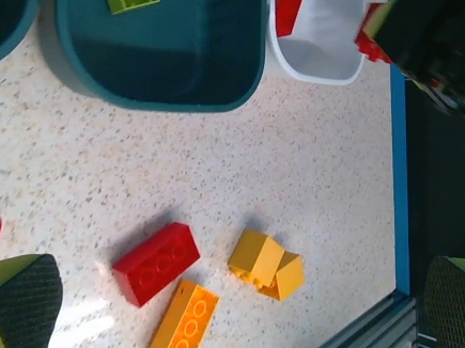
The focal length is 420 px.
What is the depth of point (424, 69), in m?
0.28
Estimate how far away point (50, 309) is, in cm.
8.9
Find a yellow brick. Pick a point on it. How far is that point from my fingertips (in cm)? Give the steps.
Where the fingertips would meet: pixel (242, 278), depth ≈ 9.3 cm
Yellow brick: pixel (184, 326), depth ≈ 33.1 cm
Ahead = object depth − fingertip depth = 33.1 − 9.3 = 23.8 cm
Right of the fingertips ≈ -4.4 cm
Down from the fingertips ≈ 12.7 cm
Straight-line distance = √(ahead² + right² + down²) = √(23.8² + (-4.4)² + 12.7²) = 27.3 cm
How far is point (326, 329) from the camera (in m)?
0.51
